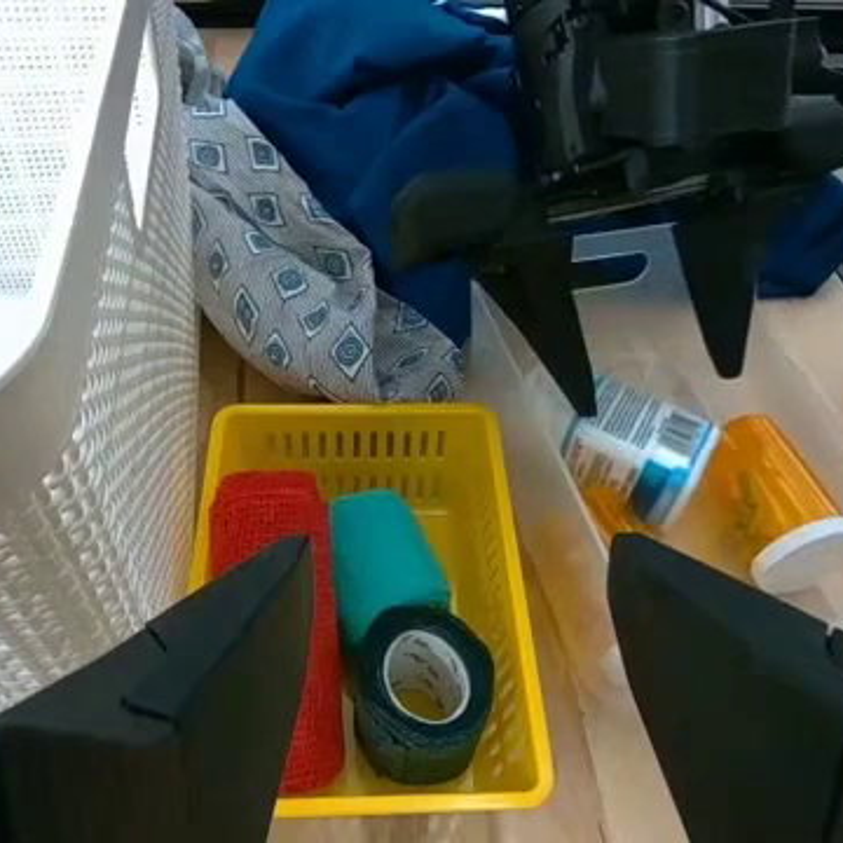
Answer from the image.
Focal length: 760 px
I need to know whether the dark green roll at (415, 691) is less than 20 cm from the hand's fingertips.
yes

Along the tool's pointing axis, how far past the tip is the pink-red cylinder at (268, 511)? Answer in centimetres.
14.4 cm

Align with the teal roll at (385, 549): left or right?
left

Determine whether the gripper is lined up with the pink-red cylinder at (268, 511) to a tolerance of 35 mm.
no

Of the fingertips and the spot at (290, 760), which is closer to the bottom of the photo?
the spot at (290, 760)

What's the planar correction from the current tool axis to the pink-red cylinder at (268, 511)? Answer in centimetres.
left 5.6 cm / down 6.2 cm

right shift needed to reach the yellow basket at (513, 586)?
yes

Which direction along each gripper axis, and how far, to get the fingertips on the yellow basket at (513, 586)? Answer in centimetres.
right 3.0 cm / down 8.4 cm / forward 13.2 cm

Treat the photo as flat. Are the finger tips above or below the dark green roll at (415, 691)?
above

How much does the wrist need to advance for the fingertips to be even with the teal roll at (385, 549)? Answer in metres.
0.156 m

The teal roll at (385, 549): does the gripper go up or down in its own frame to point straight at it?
down

